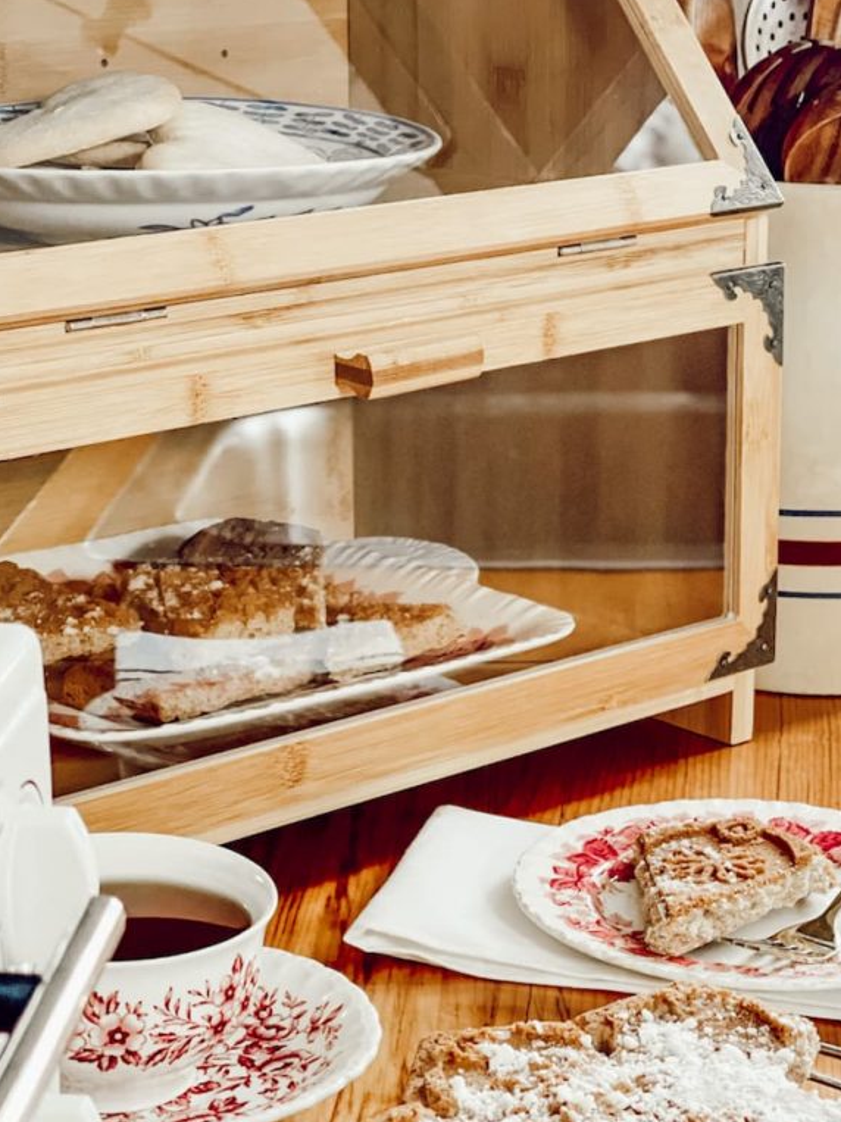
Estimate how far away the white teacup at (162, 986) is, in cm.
129.1
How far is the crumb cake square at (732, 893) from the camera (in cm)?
143.7
